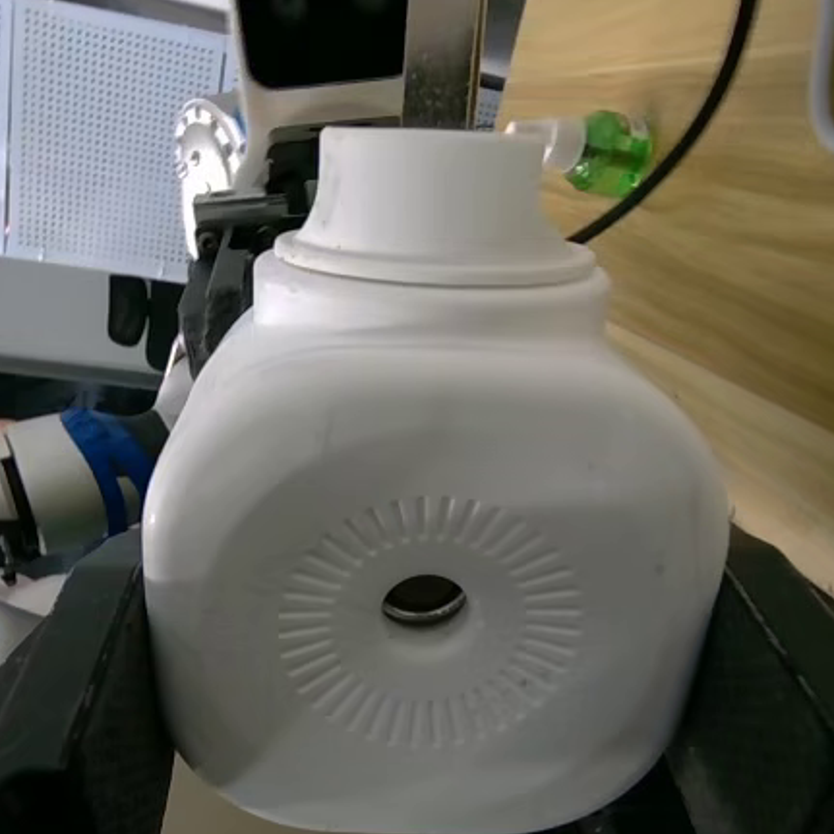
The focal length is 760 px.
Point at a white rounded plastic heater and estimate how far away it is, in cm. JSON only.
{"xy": [438, 529], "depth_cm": 7.1}
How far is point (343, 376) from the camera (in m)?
0.066
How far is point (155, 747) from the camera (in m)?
0.079
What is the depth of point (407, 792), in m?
0.082
